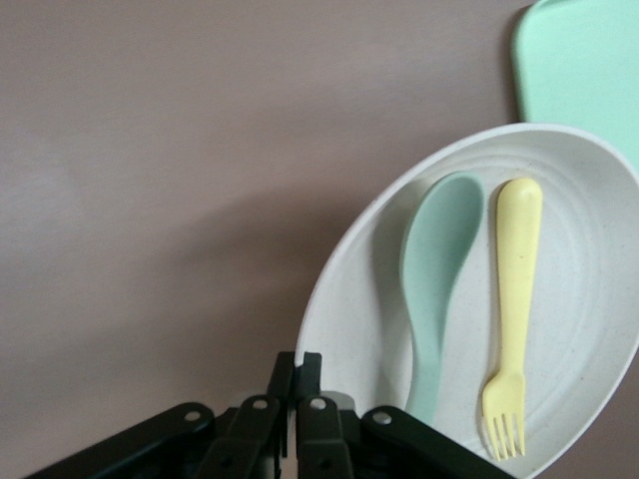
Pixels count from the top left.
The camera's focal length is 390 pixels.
Question: How far away does point 143,119 sit from the point where this was shot in cm? Format: JSON
Answer: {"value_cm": 25.4}

Question: Is point 68,22 nearer to the camera than point 576,463, or the other way round? Format: JSON
Answer: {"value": "point 68,22"}

Question: How far do you reckon point 436,439 is from point 541,347 in cm? Format: JSON
Answer: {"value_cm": 15.1}

